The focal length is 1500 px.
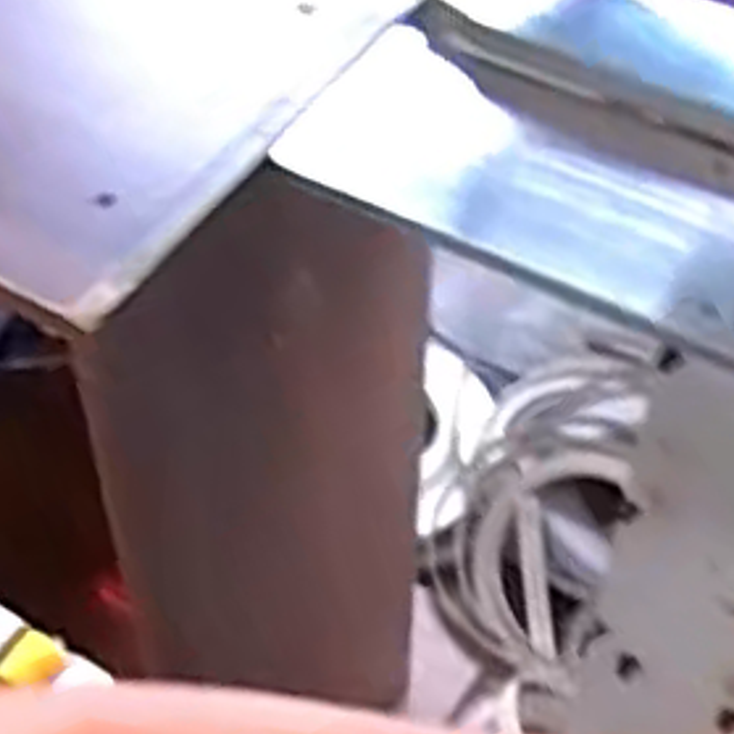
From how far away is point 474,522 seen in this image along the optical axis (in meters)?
1.604

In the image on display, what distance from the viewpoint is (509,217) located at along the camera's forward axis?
786 mm

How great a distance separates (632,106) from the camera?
85.1 centimetres

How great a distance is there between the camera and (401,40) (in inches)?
34.25

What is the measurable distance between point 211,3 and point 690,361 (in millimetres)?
360

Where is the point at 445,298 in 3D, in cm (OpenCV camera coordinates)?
(9.6, -8.2, 187.9)

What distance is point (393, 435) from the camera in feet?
3.906

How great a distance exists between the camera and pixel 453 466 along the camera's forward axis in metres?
1.643

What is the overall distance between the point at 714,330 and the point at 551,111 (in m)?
0.185

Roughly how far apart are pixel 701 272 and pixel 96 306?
0.296 metres

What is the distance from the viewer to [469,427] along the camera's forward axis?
174.8cm

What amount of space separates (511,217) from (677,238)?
8.2 centimetres

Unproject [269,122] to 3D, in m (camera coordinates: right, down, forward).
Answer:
(-0.053, -0.130, 0.817)

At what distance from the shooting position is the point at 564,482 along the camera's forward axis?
154.5 centimetres

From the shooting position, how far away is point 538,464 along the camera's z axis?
1585 millimetres

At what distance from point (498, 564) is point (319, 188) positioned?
0.834 m

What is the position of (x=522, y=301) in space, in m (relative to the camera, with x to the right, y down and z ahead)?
(0.189, -0.079, 1.884)
